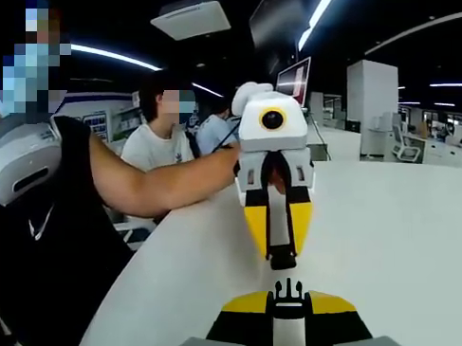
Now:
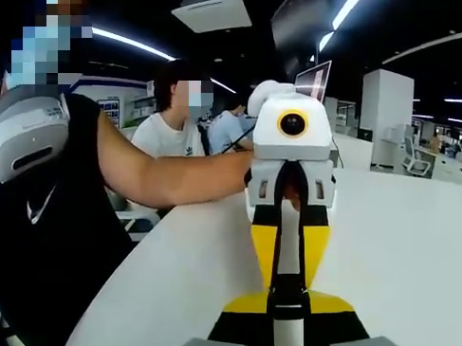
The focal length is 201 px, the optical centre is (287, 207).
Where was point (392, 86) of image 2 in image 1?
[376, 76]
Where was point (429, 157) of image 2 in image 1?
[418, 143]
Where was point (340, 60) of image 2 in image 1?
[319, 55]
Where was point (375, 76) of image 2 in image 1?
[358, 67]
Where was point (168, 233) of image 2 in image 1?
[165, 236]
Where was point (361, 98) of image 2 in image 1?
[346, 90]
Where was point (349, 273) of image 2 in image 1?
[335, 258]
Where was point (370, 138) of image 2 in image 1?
[358, 129]
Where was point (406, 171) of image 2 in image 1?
[396, 158]
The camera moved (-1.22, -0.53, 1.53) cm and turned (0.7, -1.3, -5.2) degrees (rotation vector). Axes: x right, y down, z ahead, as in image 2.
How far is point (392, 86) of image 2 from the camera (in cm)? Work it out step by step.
Match in image 1: (376, 76)
Lens distortion: too large to triangulate
Estimated depth ≈ 374.2 cm
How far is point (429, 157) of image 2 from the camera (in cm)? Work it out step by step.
Match in image 1: (418, 143)
Lens distortion: too large to triangulate
Estimated depth ≈ 262.0 cm
